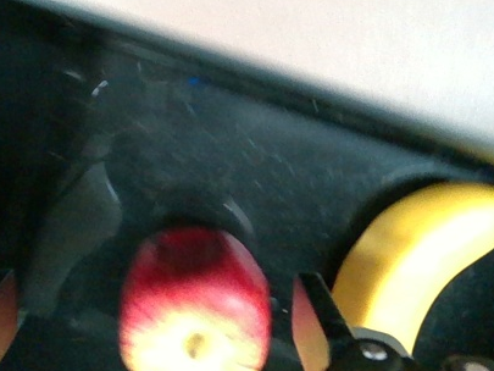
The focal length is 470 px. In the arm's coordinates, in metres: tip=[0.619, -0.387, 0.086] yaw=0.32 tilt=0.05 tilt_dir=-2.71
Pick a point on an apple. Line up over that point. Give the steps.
Apple: pixel (195, 295)
Spot straight below the gripper: (165, 253)
Offset right in the picture ≈ 0.013 m
Offset up in the picture ≈ -0.011 m
Picture right, in the arm's axes = (cos(yaw), sin(yaw)) = (cos(0.32), sin(0.32)) = (0.949, 0.315)
Picture up, in the arm's axes = (-sin(yaw), cos(yaw)) = (-0.315, 0.949)
Move = offset right × picture right + offset up × picture up = 0.013 × (0.949, 0.315) + (-0.011) × (-0.315, 0.949) = (0.016, -0.006) m
Goal = tip + move = (0.619, -0.387) + (0.016, -0.006) = (0.635, -0.393) m
Distance to move = √(0.016² + (-0.006)²) = 0.017 m
Lined up before moving (within 0.02 m)? 0.017 < 0.02, so yes
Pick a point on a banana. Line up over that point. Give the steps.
Banana: pixel (444, 226)
Spot straight below the gripper: (165, 253)
Offset right in the picture ≈ 0.128 m
Offset up in the picture ≈ 0.005 m
Picture right, in the arm's axes = (cos(yaw), sin(yaw)) = (cos(0.32), sin(0.32)) = (0.949, 0.315)
Picture up, in the arm's axes = (-sin(yaw), cos(yaw)) = (-0.315, 0.949)
Move = offset right × picture right + offset up × picture up = 0.128 × (0.949, 0.315) + 0.005 × (-0.315, 0.949) = (0.120, 0.045) m
Goal = tip + move = (0.619, -0.387) + (0.120, 0.045) = (0.739, -0.342) m
Distance to move = √(0.120² + 0.045²) = 0.128 m
Lined up before moving (within 0.02 m)? 0.128 ≥ 0.02, so no
